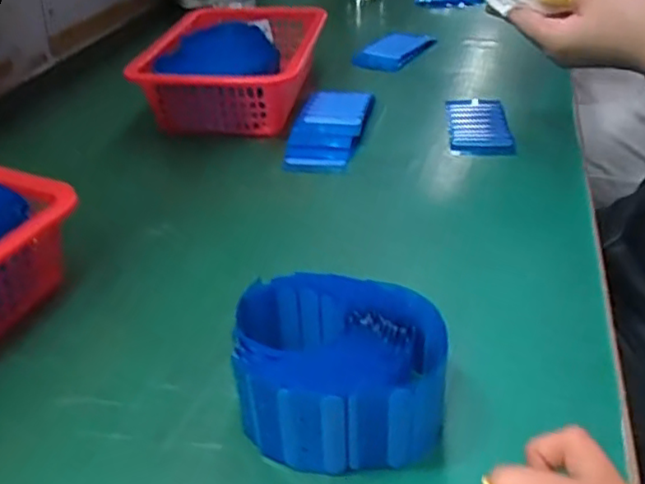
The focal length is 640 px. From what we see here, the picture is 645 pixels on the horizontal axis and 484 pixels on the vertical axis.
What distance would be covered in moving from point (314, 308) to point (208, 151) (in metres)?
0.318

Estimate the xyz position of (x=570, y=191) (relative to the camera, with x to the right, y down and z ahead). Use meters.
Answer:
(0.210, -0.042, 0.541)

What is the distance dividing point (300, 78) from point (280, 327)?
374 millimetres

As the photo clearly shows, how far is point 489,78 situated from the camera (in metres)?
0.701

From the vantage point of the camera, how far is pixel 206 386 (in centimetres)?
34.3

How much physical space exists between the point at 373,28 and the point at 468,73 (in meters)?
0.320

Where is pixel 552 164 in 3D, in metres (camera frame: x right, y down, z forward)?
(0.197, -0.066, 0.548)

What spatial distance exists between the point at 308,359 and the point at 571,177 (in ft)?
1.167

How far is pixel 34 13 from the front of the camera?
73.2cm

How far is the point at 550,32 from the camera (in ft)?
1.522

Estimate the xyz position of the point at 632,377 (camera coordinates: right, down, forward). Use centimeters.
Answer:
(27.1, 11.9, 56.1)

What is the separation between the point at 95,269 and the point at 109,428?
144 mm

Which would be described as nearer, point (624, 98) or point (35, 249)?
point (35, 249)

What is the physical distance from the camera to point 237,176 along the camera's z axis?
0.577m

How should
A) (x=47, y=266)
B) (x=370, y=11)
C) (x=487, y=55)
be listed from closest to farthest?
1. (x=47, y=266)
2. (x=487, y=55)
3. (x=370, y=11)

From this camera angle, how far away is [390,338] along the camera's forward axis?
293 mm

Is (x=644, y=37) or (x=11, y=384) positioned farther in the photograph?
(x=644, y=37)

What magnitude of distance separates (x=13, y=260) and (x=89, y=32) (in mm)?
607

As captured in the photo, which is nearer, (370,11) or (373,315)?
(373,315)

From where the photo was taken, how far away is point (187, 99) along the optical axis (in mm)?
578

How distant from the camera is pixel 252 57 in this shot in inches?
23.96

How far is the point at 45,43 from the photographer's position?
2.512 feet

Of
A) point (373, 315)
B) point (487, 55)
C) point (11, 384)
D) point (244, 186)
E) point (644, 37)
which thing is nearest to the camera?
point (373, 315)
